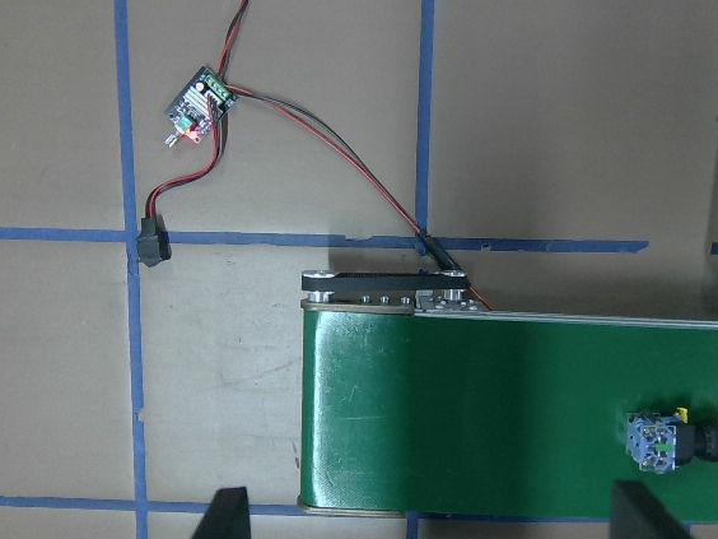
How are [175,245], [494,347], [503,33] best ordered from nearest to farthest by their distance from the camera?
[494,347]
[503,33]
[175,245]

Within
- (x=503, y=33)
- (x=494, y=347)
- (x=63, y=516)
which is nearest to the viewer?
(x=494, y=347)

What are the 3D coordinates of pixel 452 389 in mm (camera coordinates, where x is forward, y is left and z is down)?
(424, -68, 87)

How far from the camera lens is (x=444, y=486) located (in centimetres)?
43.2

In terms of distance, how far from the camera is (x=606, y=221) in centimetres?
47.6

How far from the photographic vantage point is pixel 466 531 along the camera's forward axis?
0.514 meters

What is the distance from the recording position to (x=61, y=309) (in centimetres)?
50.6

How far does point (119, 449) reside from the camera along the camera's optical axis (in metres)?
0.519

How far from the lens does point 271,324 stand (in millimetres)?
499

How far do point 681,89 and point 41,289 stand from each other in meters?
0.546

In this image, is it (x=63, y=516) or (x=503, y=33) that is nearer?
(x=503, y=33)

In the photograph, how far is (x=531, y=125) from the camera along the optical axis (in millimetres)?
469

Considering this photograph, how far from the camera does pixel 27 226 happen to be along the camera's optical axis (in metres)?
0.498

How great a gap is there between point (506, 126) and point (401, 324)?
0.599ft

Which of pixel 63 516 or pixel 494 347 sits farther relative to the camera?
pixel 63 516

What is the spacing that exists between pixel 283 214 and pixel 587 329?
25.2 cm

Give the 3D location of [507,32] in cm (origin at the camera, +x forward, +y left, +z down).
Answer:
(46.1, -11.6, -18.4)

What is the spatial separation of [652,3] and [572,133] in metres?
0.114

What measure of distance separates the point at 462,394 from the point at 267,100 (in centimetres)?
27.4

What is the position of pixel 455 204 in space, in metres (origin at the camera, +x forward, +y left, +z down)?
(0.479, -0.078, -0.053)

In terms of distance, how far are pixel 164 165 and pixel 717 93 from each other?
44.4cm

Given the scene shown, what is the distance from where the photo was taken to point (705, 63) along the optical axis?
0.457m

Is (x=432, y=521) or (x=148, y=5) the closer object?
(x=148, y=5)
